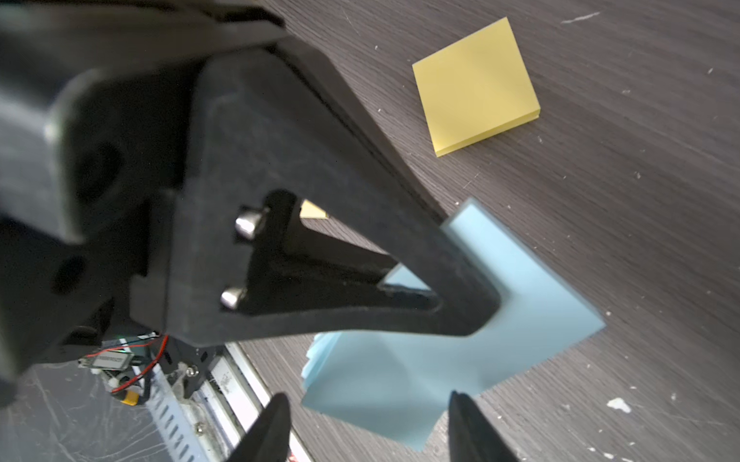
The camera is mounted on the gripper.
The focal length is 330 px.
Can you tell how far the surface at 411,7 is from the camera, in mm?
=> ~283 mm
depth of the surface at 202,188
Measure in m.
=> ~0.059 m
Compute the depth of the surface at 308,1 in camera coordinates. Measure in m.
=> ~0.336 m
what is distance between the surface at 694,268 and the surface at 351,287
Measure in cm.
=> ~21.4 cm
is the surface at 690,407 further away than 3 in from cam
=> yes
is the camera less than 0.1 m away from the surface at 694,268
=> no
